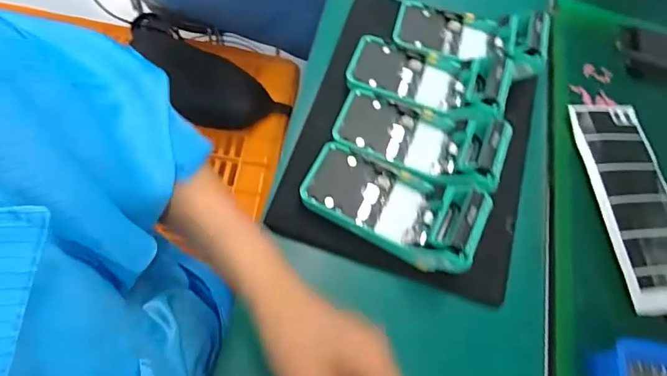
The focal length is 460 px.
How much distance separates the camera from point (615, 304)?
1.531 feet

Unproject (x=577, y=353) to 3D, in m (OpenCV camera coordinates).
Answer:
(0.231, 0.157, 0.440)

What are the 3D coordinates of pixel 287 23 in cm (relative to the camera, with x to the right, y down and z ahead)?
(-8.1, -28.6, 80.7)

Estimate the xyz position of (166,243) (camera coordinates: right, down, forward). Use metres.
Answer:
(-0.171, 0.057, 0.474)

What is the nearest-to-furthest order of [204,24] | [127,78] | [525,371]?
[127,78], [525,371], [204,24]

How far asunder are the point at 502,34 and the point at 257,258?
419mm

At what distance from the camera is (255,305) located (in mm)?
328

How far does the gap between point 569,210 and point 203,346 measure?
15.95 inches

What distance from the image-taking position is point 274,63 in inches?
36.42

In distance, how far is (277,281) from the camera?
334 mm

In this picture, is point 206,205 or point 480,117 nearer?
point 206,205

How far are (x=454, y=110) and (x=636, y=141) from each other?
0.763 ft

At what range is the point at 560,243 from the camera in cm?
49.8

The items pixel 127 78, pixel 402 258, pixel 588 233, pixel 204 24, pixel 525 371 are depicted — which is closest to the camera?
pixel 127 78

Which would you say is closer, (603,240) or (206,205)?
(206,205)

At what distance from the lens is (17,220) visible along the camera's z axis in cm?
15.9

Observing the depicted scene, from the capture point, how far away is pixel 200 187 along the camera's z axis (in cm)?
34.0

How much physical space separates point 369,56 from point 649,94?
1.217 ft

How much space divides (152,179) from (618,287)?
456 mm

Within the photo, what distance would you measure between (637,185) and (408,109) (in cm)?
26.9

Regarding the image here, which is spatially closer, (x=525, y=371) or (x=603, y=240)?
(x=603, y=240)

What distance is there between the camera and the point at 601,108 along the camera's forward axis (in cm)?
56.0

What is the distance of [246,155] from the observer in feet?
2.702
